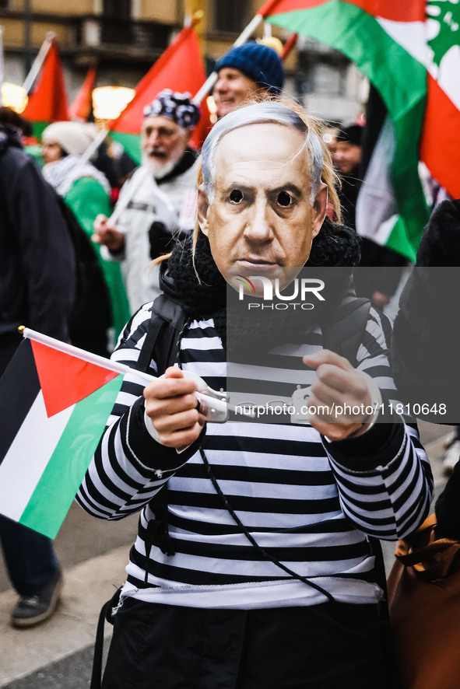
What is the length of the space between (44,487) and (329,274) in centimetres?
58

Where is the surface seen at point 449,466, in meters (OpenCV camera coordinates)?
(1.15, 0.64, 4.14)

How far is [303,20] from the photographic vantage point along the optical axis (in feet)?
10.2

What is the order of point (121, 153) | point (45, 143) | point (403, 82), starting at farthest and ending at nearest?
1. point (121, 153)
2. point (45, 143)
3. point (403, 82)

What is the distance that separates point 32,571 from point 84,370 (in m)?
1.84

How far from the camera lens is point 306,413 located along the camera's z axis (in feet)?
3.53

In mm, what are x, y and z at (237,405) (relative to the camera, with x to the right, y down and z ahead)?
(12, 92, 1188)

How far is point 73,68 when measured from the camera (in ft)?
88.9

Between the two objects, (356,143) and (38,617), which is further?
(356,143)

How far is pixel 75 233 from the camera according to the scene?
10.2 ft

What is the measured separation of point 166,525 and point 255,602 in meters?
0.19

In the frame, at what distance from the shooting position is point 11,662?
2689mm

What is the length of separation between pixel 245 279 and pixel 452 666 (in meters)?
0.66

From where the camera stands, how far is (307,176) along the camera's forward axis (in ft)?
4.15

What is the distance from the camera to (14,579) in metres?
2.89

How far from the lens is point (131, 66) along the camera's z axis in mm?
28297

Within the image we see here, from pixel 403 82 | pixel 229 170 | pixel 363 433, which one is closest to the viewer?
pixel 363 433

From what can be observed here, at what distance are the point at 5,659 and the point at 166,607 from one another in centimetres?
166

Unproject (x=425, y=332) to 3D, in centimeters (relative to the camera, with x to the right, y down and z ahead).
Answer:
(28, -2, 113)

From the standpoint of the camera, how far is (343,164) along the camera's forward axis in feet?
14.2

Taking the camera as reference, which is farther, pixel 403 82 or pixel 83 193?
pixel 83 193

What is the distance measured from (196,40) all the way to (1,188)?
8.35 ft
